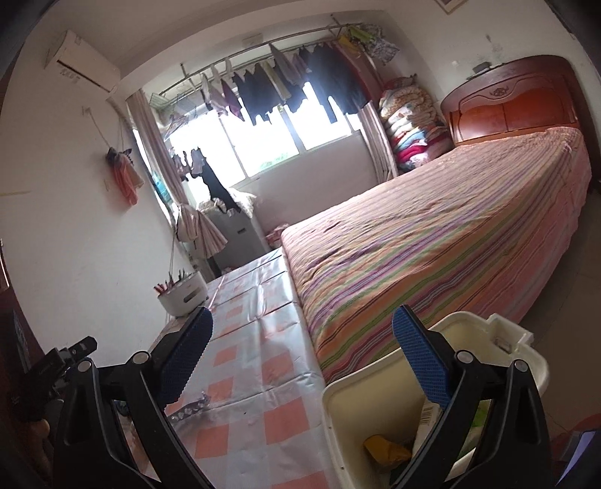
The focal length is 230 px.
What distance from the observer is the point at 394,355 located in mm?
227

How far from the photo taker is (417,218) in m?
0.599

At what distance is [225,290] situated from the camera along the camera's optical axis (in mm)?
883

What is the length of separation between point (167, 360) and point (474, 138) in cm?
248.3

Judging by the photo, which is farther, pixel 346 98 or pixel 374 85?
pixel 374 85

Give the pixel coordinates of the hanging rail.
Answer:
(246,50)

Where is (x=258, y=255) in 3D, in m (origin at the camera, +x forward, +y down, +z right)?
(2.366, 0.097, -0.448)

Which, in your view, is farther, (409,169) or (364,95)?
(409,169)

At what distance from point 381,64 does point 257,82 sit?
1793 millimetres

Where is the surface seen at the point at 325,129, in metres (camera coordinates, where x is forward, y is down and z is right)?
(2.773, -1.549, 0.306)

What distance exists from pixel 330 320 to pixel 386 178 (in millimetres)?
2775

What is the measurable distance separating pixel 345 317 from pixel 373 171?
2.888m

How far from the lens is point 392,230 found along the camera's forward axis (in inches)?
24.02

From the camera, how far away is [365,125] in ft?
8.579

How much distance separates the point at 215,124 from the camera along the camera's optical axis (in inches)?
99.88

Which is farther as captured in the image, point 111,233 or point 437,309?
point 111,233

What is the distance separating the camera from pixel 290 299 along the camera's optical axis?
538 millimetres

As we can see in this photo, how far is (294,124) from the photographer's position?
2706mm
